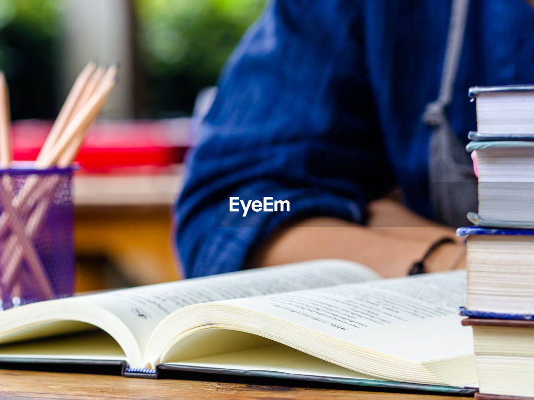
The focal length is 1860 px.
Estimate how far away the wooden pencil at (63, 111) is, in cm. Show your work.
Opposite edges: (92, 61), (41, 160)
Real size across the view ≈ 6.3 cm
Size in the image = √((92 − 41)² + (160 − 61)²) = 111 px
Distance from the camera = focal length × real size ÷ size in the image = 1860 × 6.3 ÷ 111 = 105.6 cm
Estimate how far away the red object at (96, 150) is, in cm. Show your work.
Opposite edges: (12, 146), (188, 145)
Real size across the view ≈ 37.6 cm
Size in the image = √((188 − 12)² + (146 − 145)²) = 176 px
Distance from the camera = focal length × real size ÷ size in the image = 1860 × 37.6 ÷ 176 = 397.4 cm
